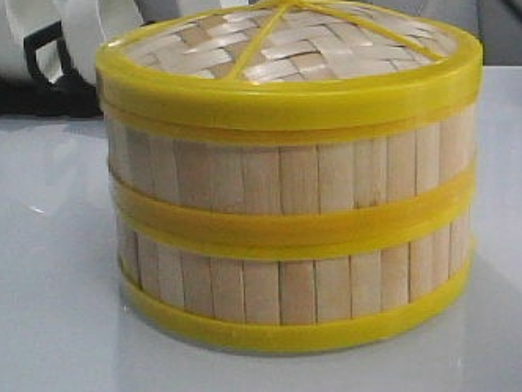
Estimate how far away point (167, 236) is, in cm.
39.5
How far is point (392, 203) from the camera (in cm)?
38.6
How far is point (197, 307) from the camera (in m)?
0.40
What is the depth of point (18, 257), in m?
0.51
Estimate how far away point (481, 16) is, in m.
1.08
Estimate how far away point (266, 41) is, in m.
0.40
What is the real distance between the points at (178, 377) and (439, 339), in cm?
13.9
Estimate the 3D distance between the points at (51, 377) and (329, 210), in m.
0.17
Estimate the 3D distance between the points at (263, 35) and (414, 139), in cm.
9.8
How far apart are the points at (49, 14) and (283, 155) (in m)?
0.60
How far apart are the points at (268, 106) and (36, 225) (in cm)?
28.0
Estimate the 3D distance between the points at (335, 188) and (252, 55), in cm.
7.9
